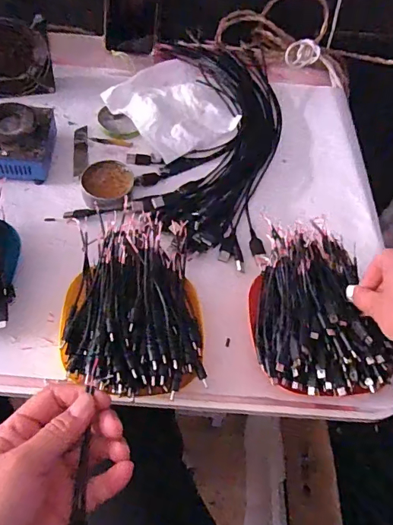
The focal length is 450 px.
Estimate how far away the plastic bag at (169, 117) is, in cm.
63.6
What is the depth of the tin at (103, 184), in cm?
54.7
